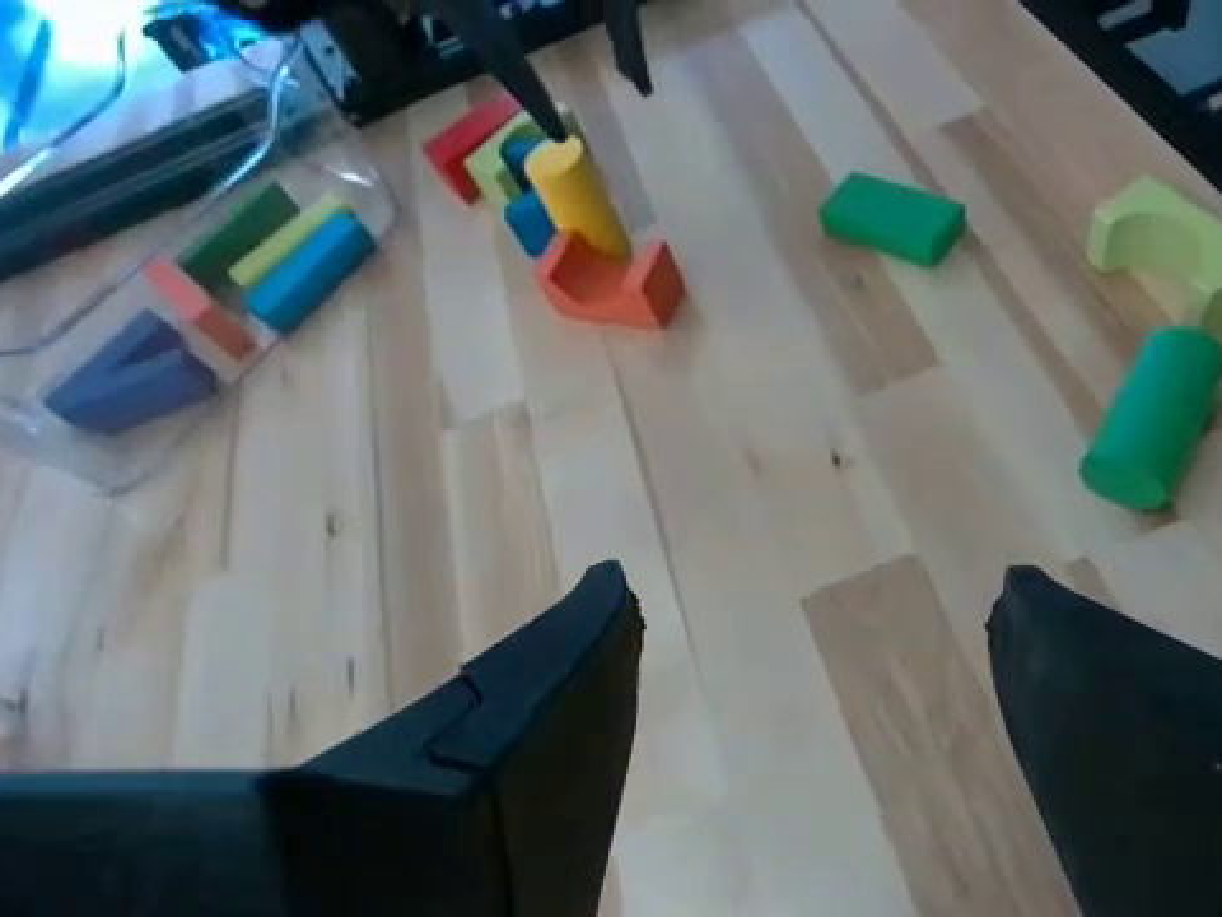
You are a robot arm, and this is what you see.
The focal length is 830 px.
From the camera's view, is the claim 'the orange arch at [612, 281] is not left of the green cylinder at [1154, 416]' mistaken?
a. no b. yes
b
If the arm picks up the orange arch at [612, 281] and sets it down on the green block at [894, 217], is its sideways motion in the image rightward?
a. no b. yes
b
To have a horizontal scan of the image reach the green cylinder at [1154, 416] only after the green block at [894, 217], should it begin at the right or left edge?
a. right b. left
b
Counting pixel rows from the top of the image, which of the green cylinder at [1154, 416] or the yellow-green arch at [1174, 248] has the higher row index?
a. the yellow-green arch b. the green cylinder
b
